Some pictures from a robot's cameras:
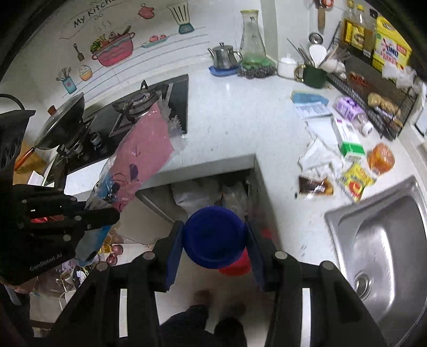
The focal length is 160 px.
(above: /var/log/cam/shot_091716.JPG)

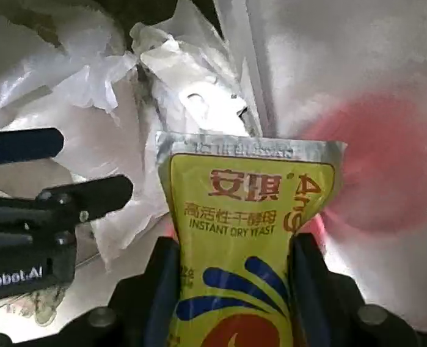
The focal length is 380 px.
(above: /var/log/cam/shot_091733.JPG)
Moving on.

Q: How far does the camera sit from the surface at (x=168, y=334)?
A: The camera is 10 centimetres from the surface at (x=168, y=334).
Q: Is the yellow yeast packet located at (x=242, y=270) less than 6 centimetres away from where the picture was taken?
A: No
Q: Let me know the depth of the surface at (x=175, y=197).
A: Around 12 centimetres.
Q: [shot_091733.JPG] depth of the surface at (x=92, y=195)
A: I'd estimate 16 centimetres.
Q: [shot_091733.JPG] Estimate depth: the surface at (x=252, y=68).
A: 36 centimetres from the camera.
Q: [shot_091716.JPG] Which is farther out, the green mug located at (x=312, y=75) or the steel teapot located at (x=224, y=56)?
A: The more distant is the steel teapot.
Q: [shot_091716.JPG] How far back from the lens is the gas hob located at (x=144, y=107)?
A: I'd estimate 42 centimetres.
